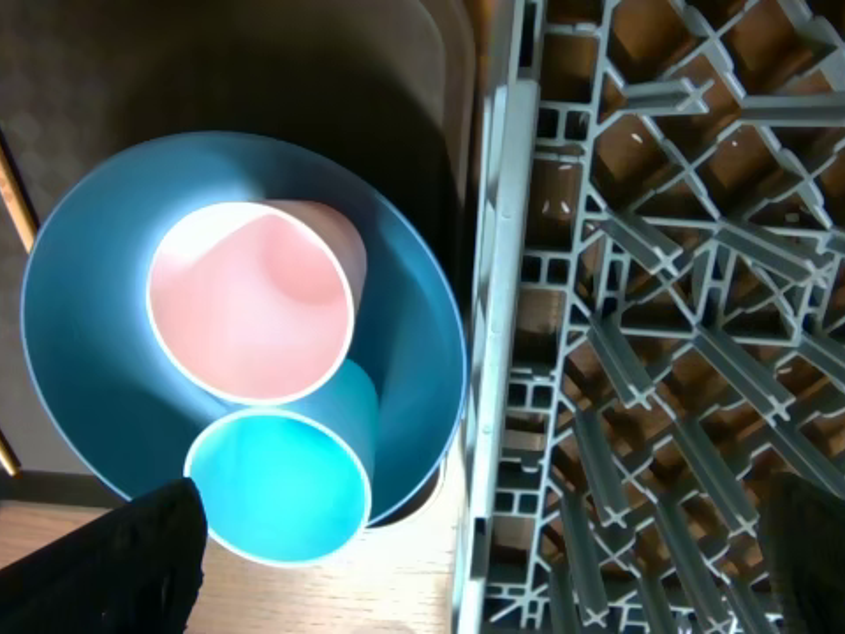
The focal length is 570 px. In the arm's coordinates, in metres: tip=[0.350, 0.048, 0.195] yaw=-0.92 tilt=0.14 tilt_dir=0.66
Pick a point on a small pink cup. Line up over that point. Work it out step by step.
Small pink cup: pixel (259, 263)
Going straight down, the gripper lands at: (470, 292)
Error right in the picture ~ -0.101 m
Error up in the picture ~ 0.005 m
Picture right, in the arm's axes = (cos(yaw), sin(yaw)) = (cos(-0.92), sin(-0.92)) = (0.606, -0.796)
Picture up, in the arm's axes = (-sin(yaw), cos(yaw)) = (0.796, 0.606)
Move = error right * picture right + error up * picture up = -0.101 * (0.606, -0.796) + 0.005 * (0.796, 0.606) = (-0.057, 0.083) m
Target = tip + move = (0.350, 0.048) + (-0.057, 0.083) = (0.293, 0.131) m
Length of the move = sqrt((-0.057)**2 + 0.083**2) = 0.101 m
Lined up before the move (within 0.02 m)? 0.101 >= 0.02, so no
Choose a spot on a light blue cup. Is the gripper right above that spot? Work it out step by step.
Light blue cup: pixel (280, 460)
Going straight down, the gripper lands at: (470, 292)
Error right in the picture ~ -0.093 m
Error up in the picture ~ -0.090 m
Picture right, in the arm's axes = (cos(yaw), sin(yaw)) = (cos(-0.92), sin(-0.92)) = (0.606, -0.796)
Picture up, in the arm's axes = (-sin(yaw), cos(yaw)) = (0.796, 0.606)
Move = error right * picture right + error up * picture up = -0.093 * (0.606, -0.796) + (-0.090) * (0.796, 0.606) = (-0.128, 0.019) m
Target = tip + move = (0.350, 0.048) + (-0.128, 0.019) = (0.222, 0.067) m
Length of the move = sqrt((-0.128)**2 + 0.019**2) = 0.129 m
Lined up (within 0.02 m)? 0.129 >= 0.02, so no
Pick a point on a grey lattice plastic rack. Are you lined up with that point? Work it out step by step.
Grey lattice plastic rack: pixel (757, 261)
Going straight down, the gripper lands at: (470, 292)
Error right in the picture ~ 0.131 m
Error up in the picture ~ 0.009 m
Picture right, in the arm's axes = (cos(yaw), sin(yaw)) = (cos(-0.92), sin(-0.92)) = (0.606, -0.796)
Picture up, in the arm's axes = (-sin(yaw), cos(yaw)) = (0.796, 0.606)
Move = error right * picture right + error up * picture up = 0.131 * (0.606, -0.796) + 0.009 * (0.796, 0.606) = (0.087, -0.099) m
Target = tip + move = (0.350, 0.048) + (0.087, -0.099) = (0.437, -0.051) m
Length of the move = sqrt(0.087**2 + (-0.099)**2) = 0.132 m
Lined up (within 0.02 m)? 0.132 >= 0.02, so no
